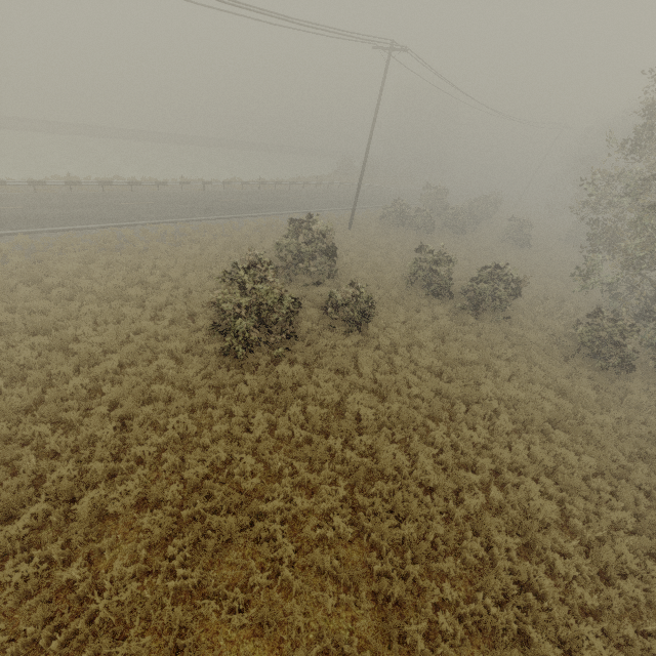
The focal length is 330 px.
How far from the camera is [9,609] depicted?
5.68 meters

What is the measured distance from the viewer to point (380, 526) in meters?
7.46

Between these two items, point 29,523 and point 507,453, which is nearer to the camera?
point 29,523

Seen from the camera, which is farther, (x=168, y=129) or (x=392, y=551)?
(x=168, y=129)

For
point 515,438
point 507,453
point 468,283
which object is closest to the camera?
point 507,453

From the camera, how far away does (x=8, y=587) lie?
594 centimetres

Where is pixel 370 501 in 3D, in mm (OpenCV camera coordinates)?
(1049, 4283, 8086)

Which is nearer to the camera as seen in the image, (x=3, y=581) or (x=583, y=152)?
(x=3, y=581)

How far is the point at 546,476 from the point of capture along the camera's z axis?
32.9 ft

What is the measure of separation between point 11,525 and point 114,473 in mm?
1865

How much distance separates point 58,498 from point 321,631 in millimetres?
6087

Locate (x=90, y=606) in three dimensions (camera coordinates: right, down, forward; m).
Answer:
(-4.13, 4.85, 5.71)

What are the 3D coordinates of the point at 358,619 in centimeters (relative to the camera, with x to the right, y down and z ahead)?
(59, 569, 639)

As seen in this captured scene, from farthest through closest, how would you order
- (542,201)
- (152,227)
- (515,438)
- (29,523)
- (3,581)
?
(542,201), (152,227), (515,438), (29,523), (3,581)

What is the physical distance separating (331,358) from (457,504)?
603 cm

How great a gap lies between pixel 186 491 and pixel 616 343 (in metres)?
17.4

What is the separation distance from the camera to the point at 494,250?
96.4 ft

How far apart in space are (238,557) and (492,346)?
13744mm

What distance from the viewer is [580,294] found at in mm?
23141

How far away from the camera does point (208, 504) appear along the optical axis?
24.3 feet

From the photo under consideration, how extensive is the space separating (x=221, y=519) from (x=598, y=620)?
837 cm
